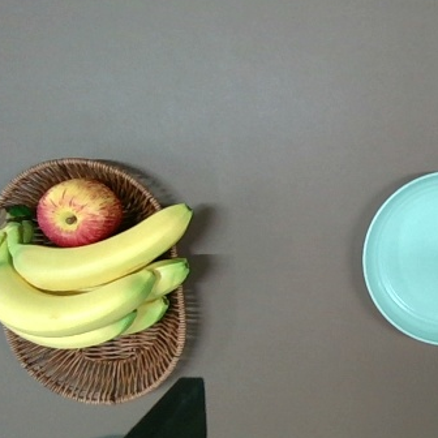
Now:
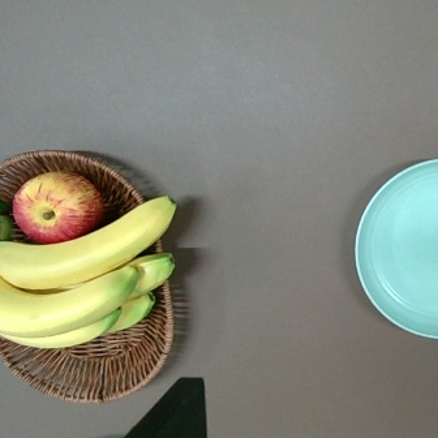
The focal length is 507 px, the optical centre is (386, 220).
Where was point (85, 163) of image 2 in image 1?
[106, 171]
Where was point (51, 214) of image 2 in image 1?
[73, 219]
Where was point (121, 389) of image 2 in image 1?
[133, 391]
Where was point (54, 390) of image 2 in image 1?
[67, 391]
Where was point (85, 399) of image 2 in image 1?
[97, 401]
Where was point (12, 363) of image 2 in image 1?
[28, 364]
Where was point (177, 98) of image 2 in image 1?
[195, 110]
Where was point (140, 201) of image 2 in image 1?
[157, 208]
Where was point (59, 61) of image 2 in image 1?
[84, 74]
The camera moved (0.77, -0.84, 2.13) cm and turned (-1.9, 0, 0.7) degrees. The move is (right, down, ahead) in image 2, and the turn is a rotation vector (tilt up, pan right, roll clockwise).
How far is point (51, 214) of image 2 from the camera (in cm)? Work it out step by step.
In image 1: (73, 219)
Lens distortion: small
Without the rotation = (73, 219) rotated by (1.9, 0, -0.7) degrees = (73, 206)
Parallax in x = 73 - 51 = 22 px
Pixels from centre = 73 - 386 = -313 px
Depth = (focal length * move right - pixels from centre * move ahead) / parallax = (507 * 0.77 - (-313) * 2.13) / 22 = (390.39 - (-666.69)) / 22 = 1057.08 / 22 = 48.0 cm
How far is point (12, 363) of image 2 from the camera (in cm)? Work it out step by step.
In image 1: (28, 364)
Lens distortion: too large to triangulate
Depth ≈ 54.8 cm
